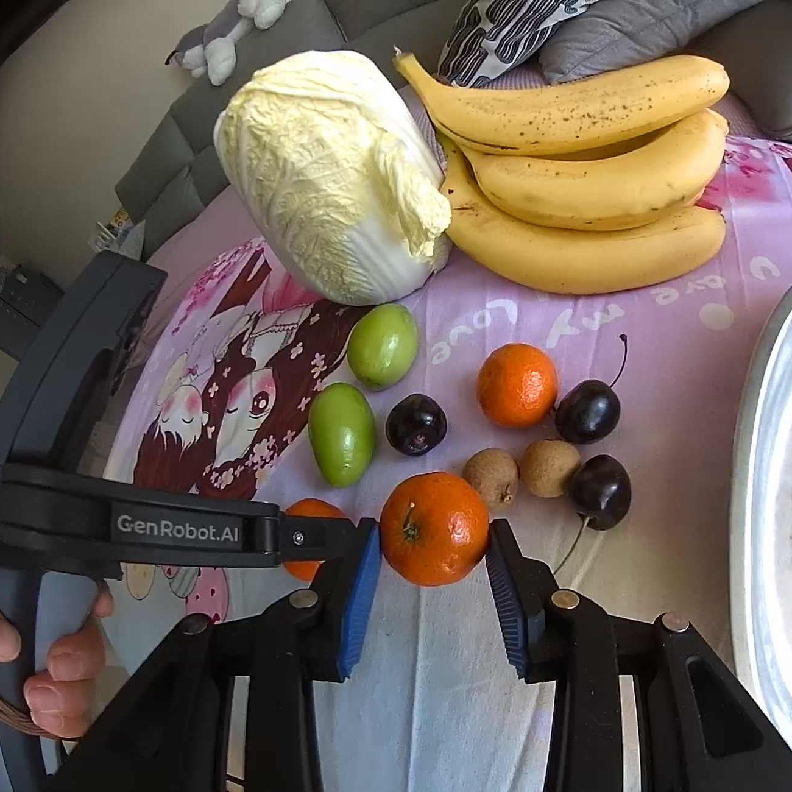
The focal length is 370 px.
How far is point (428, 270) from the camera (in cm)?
21.3
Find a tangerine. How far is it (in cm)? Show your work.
Pixel: (434, 521)
Endpoints: (434, 472), (434, 585)
Span in pixels = 585 - 472 = 113 px
True span ~ 3.6 cm
Distance = focal length * true span / span in pixels = 370 * 3.6 / 113 = 11.8 cm
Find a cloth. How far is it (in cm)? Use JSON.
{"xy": [434, 710], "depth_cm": 12.5}
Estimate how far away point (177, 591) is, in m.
0.227
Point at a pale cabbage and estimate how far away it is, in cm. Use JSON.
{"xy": [332, 169], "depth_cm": 12.8}
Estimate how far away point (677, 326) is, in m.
0.143
